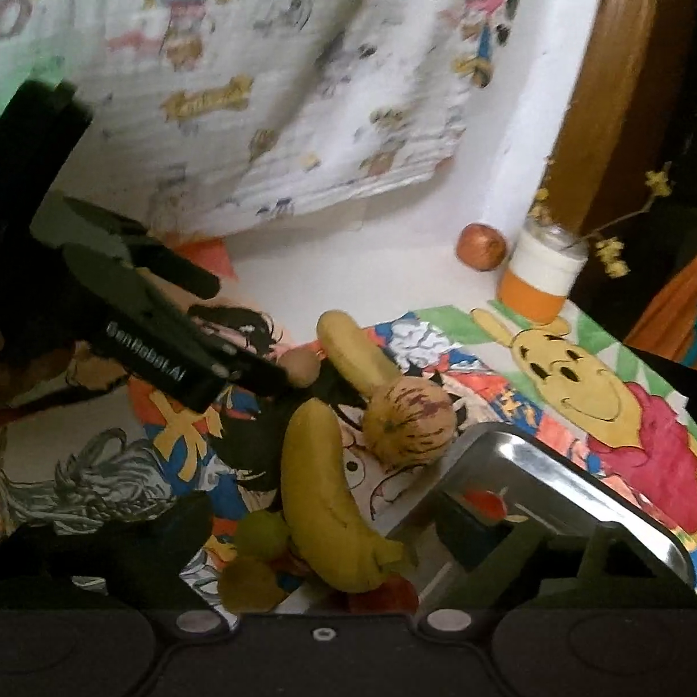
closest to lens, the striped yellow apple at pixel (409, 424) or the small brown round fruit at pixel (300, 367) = striped yellow apple
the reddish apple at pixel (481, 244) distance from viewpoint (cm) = 50
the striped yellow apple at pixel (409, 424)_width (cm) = 6
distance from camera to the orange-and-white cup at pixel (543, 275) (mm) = 409
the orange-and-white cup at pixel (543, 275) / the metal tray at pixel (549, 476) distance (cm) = 25
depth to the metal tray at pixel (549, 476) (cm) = 26
